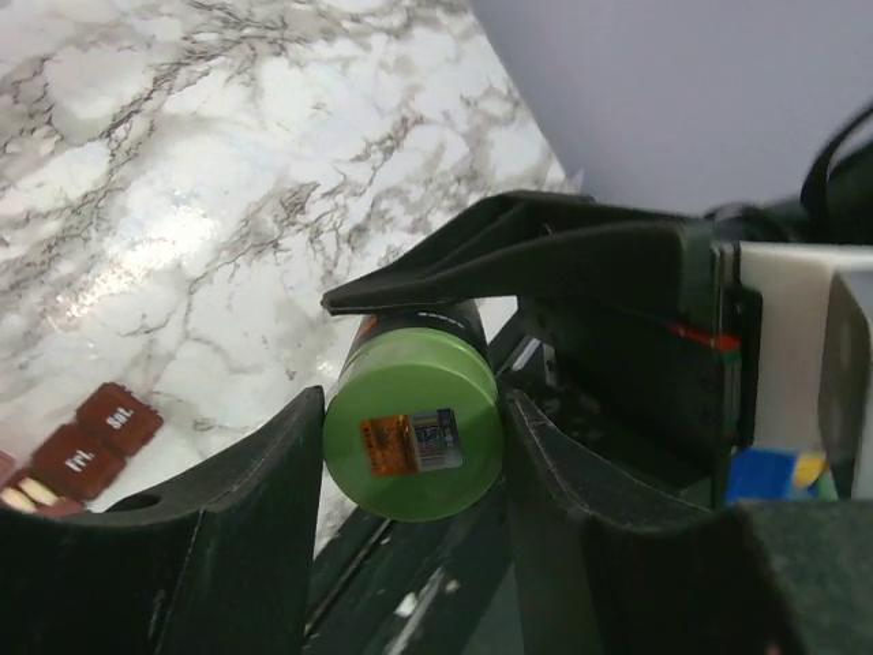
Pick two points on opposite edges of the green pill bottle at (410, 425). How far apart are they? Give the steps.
Physical size ≈ 6.3 cm
Endpoints: (394, 312), (424, 520)
Size in pixels = √((424 - 394)² + (520 - 312)²) = 210 px
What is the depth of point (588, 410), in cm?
19.6
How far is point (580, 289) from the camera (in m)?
0.150
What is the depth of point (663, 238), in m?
0.127
